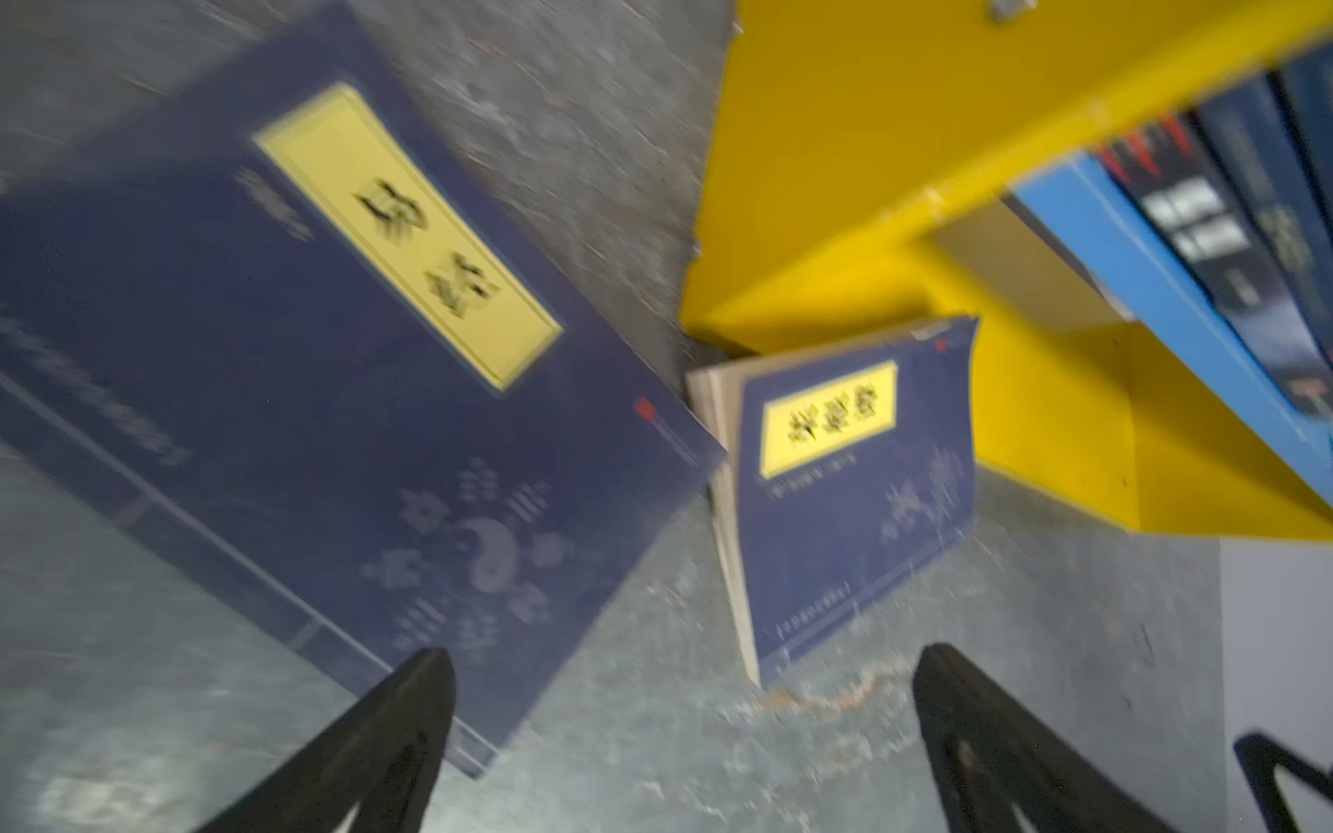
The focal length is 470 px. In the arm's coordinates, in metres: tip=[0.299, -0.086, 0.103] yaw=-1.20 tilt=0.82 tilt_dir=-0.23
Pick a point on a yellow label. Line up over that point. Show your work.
Yellow label: at (330, 146)
Spot straight below the gripper: (548, 608)
Gap right in the picture ≈ -0.075 m
Gap up in the picture ≈ 0.134 m
Picture right, in the arm's axes = (cos(yaw), sin(yaw)) = (cos(-1.20), sin(-1.20)) = (0.362, -0.932)
Picture up, in the arm's axes = (-sin(yaw), cos(yaw)) = (0.932, 0.362)
Move = gap right × picture right + gap up × picture up = -0.075 × (0.362, -0.932) + 0.134 × (0.932, 0.362) = (0.098, 0.118) m
New position = tip + move = (0.299, -0.086) + (0.098, 0.118) = (0.397, 0.032) m
Distance to move = √(0.098² + 0.118²) = 0.153 m
Lined up before moving (within 0.02 m)? 0.153 ≥ 0.02, so no
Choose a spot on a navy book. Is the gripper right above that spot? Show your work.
Navy book: at (312, 374)
Spot straight below the gripper: (548, 608)
Gap right in the picture ≈ -0.072 m
Gap up in the picture ≈ 0.068 m
Picture right, in the arm's axes = (cos(yaw), sin(yaw)) = (cos(-1.20), sin(-1.20)) = (0.362, -0.932)
Picture up, in the arm's axes = (-sin(yaw), cos(yaw)) = (0.932, 0.362)
Move = gap right × picture right + gap up × picture up = -0.072 × (0.362, -0.932) + 0.068 × (0.932, 0.362) = (0.037, 0.092) m
New position = tip + move = (0.299, -0.086) + (0.037, 0.092) = (0.336, 0.006) m
Distance to move = √(0.037² + 0.092²) = 0.099 m
Lined up (within 0.02 m)? 0.099 ≥ 0.02, so no
